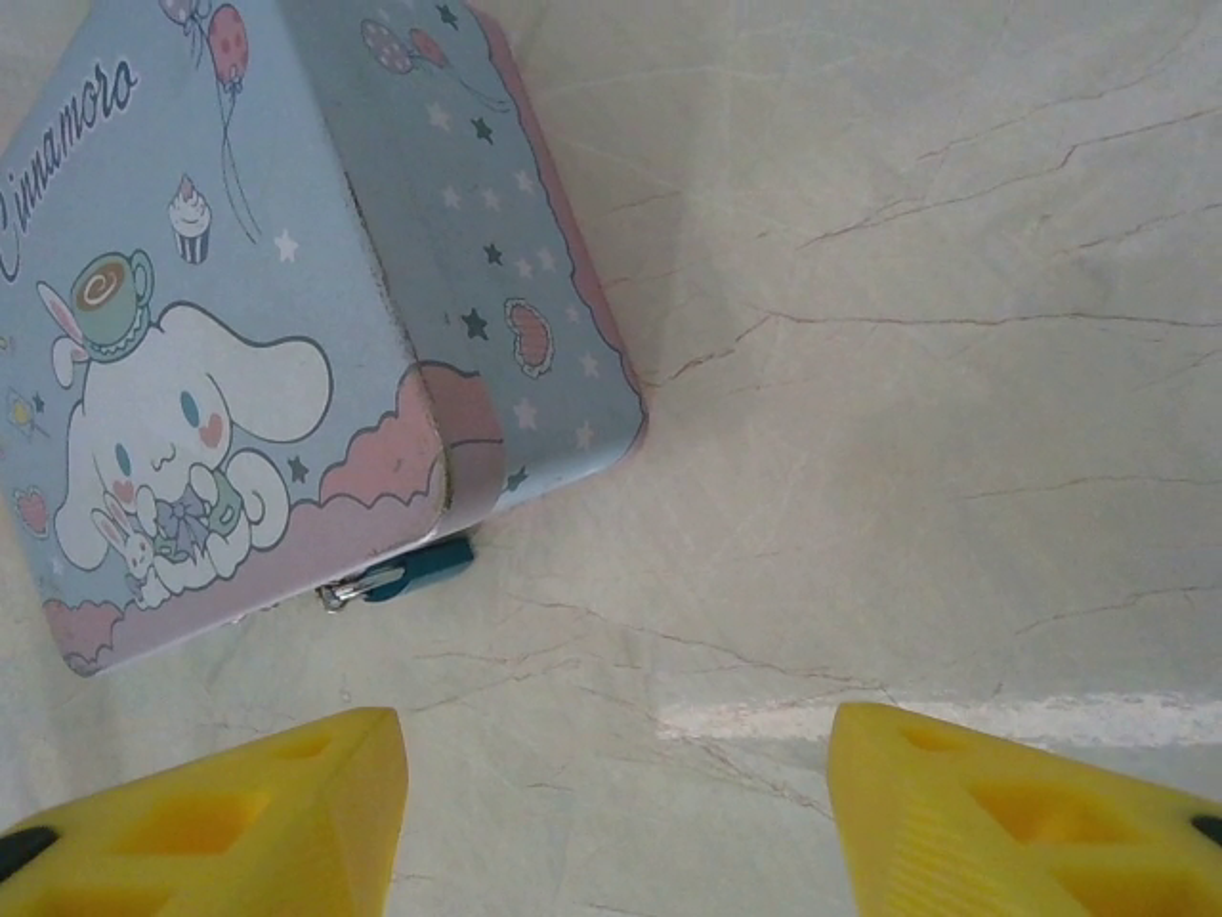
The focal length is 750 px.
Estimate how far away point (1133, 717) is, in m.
0.142
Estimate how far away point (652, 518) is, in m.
0.191
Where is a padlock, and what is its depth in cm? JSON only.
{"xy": [411, 570], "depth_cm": 20.9}
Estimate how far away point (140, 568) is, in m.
0.185
